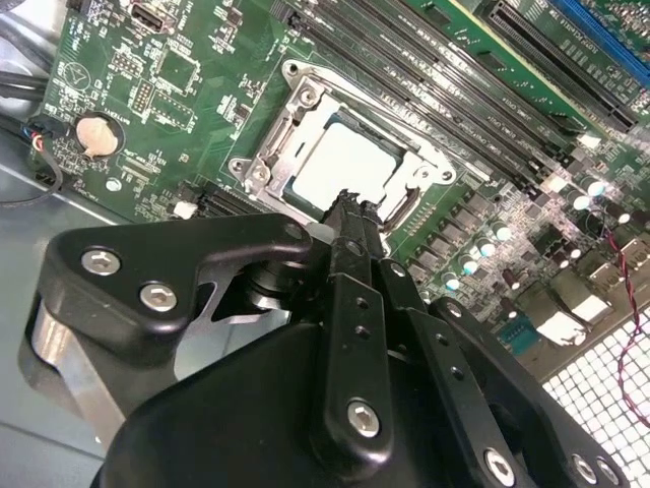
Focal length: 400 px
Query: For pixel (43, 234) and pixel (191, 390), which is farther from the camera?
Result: Pixel (43, 234)
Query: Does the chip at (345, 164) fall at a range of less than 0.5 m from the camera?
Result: Yes
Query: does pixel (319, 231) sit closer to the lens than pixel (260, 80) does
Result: Yes
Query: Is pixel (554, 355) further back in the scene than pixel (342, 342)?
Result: Yes
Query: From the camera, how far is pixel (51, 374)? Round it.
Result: 0.08 m
